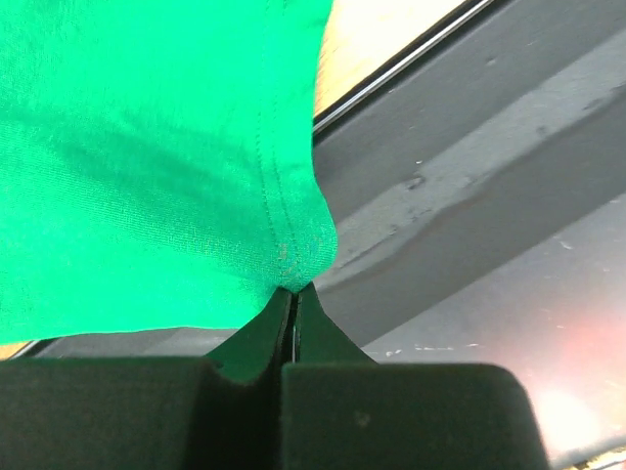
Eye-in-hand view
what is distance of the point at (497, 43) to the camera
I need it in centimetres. 15.7 cm.
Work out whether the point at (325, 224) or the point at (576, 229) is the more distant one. The point at (576, 229).
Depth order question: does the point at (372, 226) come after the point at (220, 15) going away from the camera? Yes.
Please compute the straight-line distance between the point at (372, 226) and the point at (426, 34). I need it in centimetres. 8.6 cm.
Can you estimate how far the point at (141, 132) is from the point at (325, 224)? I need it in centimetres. 8.2 cm.
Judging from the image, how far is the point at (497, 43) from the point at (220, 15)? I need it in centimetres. 10.7 cm.
